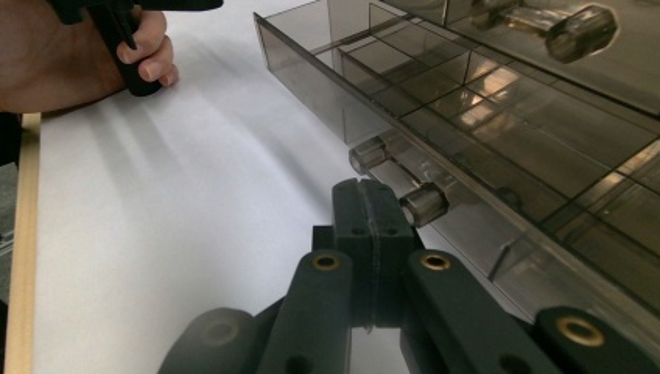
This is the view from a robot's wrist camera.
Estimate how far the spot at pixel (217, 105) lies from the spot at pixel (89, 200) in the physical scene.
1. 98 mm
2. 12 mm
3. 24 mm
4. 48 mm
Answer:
1. 98 mm
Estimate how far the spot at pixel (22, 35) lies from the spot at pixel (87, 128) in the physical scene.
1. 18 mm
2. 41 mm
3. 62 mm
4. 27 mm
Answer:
3. 62 mm
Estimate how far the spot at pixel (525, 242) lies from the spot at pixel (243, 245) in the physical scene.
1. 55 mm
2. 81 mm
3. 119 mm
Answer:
3. 119 mm
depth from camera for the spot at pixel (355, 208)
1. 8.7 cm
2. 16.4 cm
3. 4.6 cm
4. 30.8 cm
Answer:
1. 8.7 cm
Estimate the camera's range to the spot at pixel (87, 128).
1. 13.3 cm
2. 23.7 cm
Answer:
2. 23.7 cm
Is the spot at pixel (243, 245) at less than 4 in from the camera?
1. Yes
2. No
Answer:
2. No
